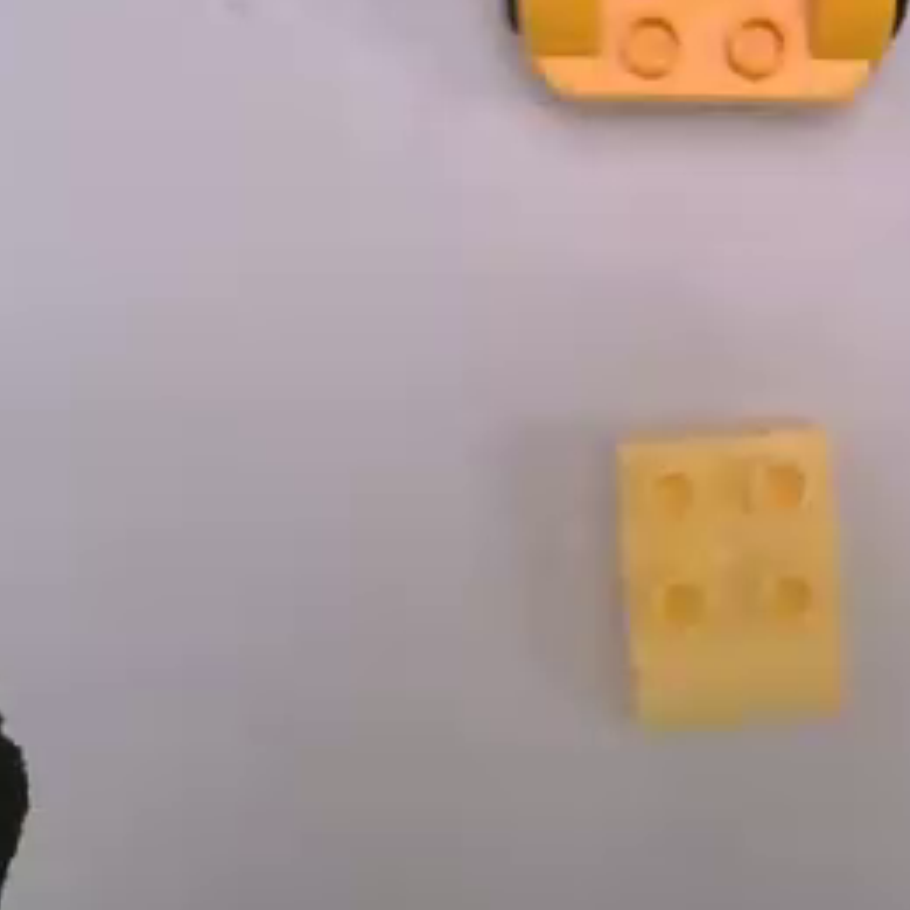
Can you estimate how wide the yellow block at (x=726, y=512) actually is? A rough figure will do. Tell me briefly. Maybe 32 millimeters.
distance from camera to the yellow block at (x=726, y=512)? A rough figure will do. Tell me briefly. It's roughly 204 millimeters from the lens.
